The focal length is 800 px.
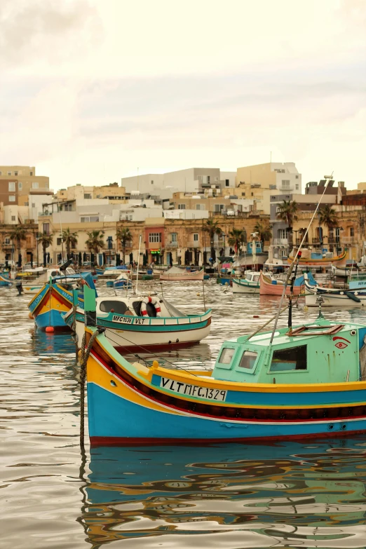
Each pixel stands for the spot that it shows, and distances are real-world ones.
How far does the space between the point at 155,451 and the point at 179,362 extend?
41.5 feet

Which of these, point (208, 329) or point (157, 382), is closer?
point (157, 382)

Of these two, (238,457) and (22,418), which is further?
(22,418)

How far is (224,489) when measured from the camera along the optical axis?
13711 mm

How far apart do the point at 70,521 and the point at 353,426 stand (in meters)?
7.01

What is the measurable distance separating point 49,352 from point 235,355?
16.0 metres

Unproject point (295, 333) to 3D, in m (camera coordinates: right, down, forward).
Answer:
(2.44, 1.28, 17.42)

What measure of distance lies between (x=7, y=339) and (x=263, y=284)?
115 feet

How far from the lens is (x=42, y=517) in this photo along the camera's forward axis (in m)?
12.4

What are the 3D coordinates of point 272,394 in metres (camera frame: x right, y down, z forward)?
(1.77, 2.37, 15.92)

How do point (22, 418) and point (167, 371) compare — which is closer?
point (167, 371)

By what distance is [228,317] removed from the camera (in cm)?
4806

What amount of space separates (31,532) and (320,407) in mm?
6813

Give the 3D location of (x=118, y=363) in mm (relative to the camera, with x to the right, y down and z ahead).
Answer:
(-1255, 1723, 15562)

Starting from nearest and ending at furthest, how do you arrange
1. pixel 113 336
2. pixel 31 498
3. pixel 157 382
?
pixel 31 498 < pixel 157 382 < pixel 113 336

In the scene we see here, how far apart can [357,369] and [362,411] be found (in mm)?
1009

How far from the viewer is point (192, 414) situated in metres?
15.9

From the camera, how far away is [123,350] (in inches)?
1227

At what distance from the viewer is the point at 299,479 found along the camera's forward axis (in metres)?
14.3

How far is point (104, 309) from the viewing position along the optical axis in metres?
32.5

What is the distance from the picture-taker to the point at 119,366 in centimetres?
1555

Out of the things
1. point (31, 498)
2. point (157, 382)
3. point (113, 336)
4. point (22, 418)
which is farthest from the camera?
point (113, 336)

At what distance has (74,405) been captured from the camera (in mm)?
20703
